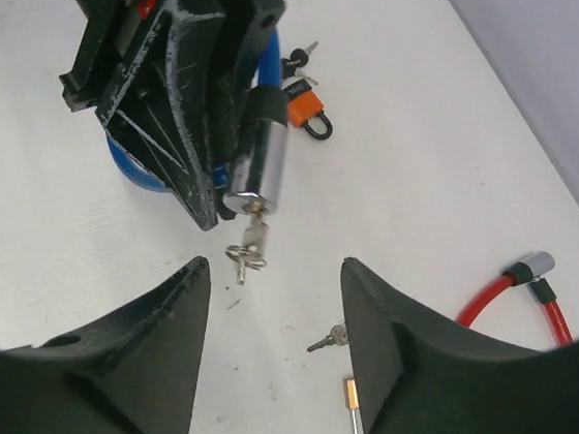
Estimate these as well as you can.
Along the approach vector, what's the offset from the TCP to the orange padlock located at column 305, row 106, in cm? 30.0
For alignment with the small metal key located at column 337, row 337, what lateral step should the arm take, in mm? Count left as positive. -56
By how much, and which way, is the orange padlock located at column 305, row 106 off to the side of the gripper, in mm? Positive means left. -28
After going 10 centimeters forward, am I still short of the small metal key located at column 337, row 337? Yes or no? no
